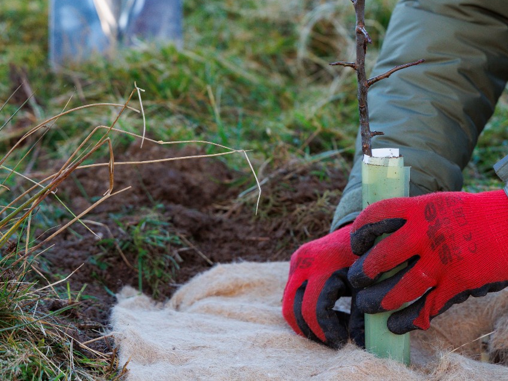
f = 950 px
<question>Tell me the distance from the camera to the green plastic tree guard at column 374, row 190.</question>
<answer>82.5 centimetres</answer>
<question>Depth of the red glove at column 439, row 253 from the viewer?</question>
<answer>81.1 centimetres</answer>
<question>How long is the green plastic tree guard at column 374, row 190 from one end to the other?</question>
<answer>18.0 centimetres</answer>
